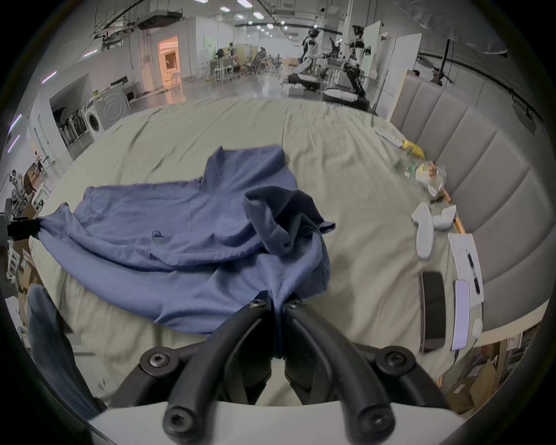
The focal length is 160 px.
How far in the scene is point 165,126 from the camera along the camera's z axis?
1.614 ft

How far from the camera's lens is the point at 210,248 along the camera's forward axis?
20.5 centimetres

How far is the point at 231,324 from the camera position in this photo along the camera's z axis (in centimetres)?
6.8

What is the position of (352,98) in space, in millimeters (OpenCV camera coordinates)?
(1074, -1782, 1772)

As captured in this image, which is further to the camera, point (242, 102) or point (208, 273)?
point (242, 102)

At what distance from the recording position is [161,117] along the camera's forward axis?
57.5cm

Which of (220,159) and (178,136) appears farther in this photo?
(178,136)

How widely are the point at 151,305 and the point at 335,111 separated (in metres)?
0.94

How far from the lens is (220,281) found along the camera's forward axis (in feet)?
0.60

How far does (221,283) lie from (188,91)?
17.117ft

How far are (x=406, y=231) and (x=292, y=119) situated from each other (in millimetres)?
524

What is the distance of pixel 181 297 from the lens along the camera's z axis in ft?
0.54

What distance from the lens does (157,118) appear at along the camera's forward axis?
0.57 metres

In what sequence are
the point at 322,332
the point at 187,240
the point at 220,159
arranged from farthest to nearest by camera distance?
1. the point at 220,159
2. the point at 187,240
3. the point at 322,332

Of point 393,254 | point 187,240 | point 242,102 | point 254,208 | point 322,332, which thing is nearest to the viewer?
point 322,332

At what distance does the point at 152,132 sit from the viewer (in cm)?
46.8

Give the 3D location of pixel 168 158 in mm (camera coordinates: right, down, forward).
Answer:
(-294, -171, 358)

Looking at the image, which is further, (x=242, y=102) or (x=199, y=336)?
(x=242, y=102)

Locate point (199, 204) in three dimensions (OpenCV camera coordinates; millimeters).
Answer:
(-137, -31, 262)

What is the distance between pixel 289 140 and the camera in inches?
16.82

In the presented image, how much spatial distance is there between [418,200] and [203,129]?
68.8cm

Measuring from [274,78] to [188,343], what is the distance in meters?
5.76

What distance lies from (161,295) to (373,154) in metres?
0.60
